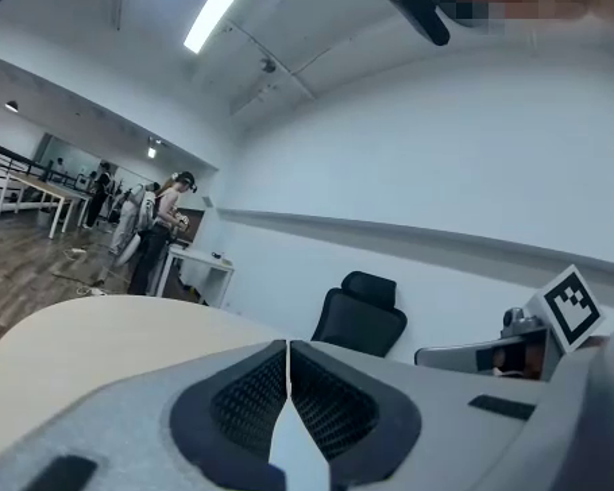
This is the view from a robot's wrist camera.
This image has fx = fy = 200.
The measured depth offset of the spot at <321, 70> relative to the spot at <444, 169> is 0.77 metres.
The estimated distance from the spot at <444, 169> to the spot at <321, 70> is 1.77 metres.
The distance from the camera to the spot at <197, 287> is 2.90 metres.
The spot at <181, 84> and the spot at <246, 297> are 3.43 metres apart.
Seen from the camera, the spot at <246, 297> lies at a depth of 2.11 metres.
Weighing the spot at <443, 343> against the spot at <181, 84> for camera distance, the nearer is the spot at <443, 343>.
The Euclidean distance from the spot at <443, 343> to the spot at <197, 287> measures 3.12 metres.
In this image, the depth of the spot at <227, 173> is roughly 3.22 metres.
